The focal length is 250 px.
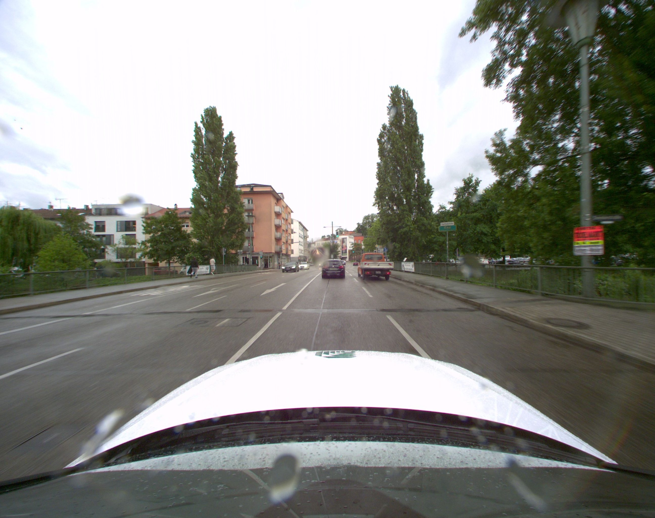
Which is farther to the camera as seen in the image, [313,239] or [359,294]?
[313,239]

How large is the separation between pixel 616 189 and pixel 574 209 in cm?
180

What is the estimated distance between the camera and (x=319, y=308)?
7.45 m

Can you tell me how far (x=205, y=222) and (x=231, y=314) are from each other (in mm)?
38722

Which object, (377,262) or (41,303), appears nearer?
(41,303)

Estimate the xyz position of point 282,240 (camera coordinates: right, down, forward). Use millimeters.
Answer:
(-11505, -3909, 57344)

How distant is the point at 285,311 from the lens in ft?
23.1

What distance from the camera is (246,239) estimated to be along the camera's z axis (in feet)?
169

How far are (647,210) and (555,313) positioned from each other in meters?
6.02

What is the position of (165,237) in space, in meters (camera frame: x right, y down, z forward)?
(-26.53, -3.15, 39.13)

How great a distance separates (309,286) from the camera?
12.3 meters

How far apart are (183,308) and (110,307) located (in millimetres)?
2773

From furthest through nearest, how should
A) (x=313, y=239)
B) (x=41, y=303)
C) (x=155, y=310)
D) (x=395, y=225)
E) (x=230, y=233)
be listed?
(x=313, y=239)
(x=230, y=233)
(x=395, y=225)
(x=41, y=303)
(x=155, y=310)

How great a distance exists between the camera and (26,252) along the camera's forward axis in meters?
41.3

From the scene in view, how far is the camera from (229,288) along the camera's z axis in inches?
498

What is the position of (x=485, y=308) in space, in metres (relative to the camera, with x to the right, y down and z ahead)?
(4.50, 1.48, 7.20)

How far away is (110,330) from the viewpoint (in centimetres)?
544

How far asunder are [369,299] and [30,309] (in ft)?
38.3

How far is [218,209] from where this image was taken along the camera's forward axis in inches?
1524

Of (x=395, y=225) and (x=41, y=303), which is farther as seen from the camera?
(x=395, y=225)

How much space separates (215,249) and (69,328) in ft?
111

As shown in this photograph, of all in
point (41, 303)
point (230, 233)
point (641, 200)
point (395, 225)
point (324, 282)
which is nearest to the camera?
point (641, 200)

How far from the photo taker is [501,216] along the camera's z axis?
11.6 m
